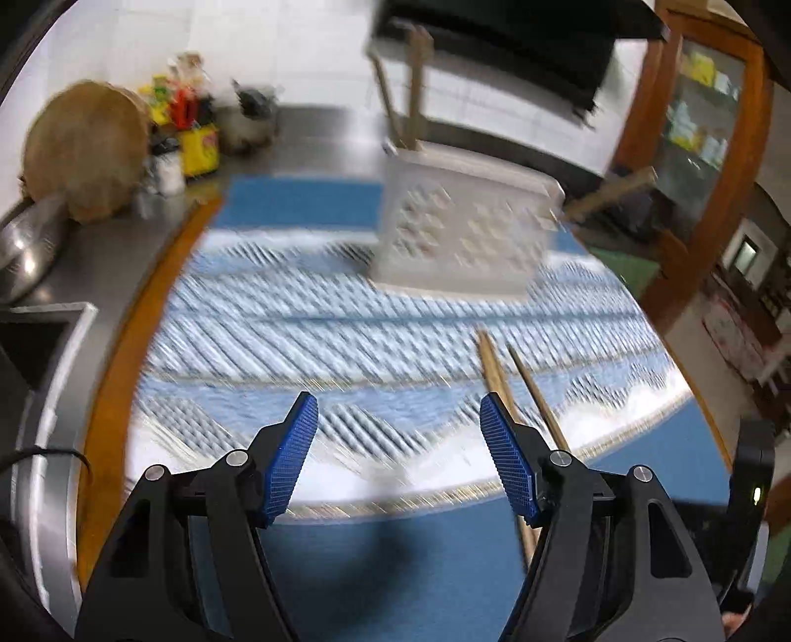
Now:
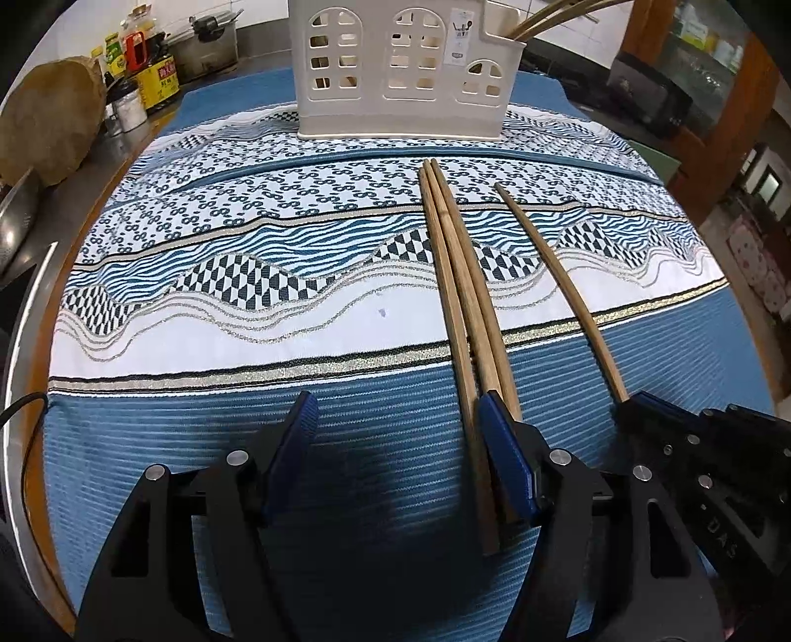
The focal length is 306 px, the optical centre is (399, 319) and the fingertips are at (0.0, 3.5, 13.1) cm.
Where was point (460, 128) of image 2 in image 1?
[497, 289]
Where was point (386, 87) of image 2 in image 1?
[454, 260]
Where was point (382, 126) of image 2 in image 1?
[439, 285]
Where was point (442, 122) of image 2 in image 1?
[485, 283]
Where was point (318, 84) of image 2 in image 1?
[400, 248]
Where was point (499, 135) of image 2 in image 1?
[525, 293]
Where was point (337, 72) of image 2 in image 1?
[419, 241]
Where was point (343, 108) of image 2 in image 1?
[415, 271]
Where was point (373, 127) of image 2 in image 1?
[432, 285]
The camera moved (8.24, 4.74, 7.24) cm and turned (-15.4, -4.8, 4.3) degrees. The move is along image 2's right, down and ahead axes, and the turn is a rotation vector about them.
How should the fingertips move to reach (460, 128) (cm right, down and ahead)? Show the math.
Match in image 1: (497, 289)
Lens distortion: noticeable, but triangulation still works here
Without the rotation = (497, 289) rotated by (15.4, 4.8, -4.3) degrees = (528, 190)
Shift in x = 528 − 460 = 68 px
Pixels from centre = 528 − 399 = 129 px
Depth = (focal length × move right − pixels from centre × move ahead) ÷ shift = (306 × 8.24 − 129 × 7.24) ÷ 68 = (2521.44 − 933.96) ÷ 68 = 1587.48 ÷ 68 = 23.3 cm
Right of the camera ≈ 5.5 cm
Down from the camera ≈ -17.3 cm
From the fingertips = (right, down, depth) − fingertips = (5.5, -17.3, 23.3) − (0.0, 3.5, 13.1) = (5.5, -20.8, 10.2) cm
Is that point where the fingertips would close? no
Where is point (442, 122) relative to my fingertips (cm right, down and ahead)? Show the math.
Match in image 1: (485, 283)
Lens distortion: noticeable, but triangulation still works here
Without the rotation = (485, 283) rotated by (15.4, 4.8, -4.3) degrees = (515, 184)
Shift in x = 515 − 442 = 73 px
Pixels from centre = 515 − 399 = 116 px
Depth = (focal length × move right − pixels from centre × move ahead) ÷ shift = (306 × 8.24 − 116 × 7.24) ÷ 73 = (2521.44 − 839.84) ÷ 73 = 1681.6 ÷ 73 = 23.0 cm
Right of the camera ≈ 3.9 cm
Down from the camera ≈ -17.6 cm
From the fingertips = (right, down, depth) − fingertips = (3.9, -17.6, 23.0) − (0.0, 3.5, 13.1) = (3.9, -21.1, 9.9) cm
Is that point where the fingertips would close? no
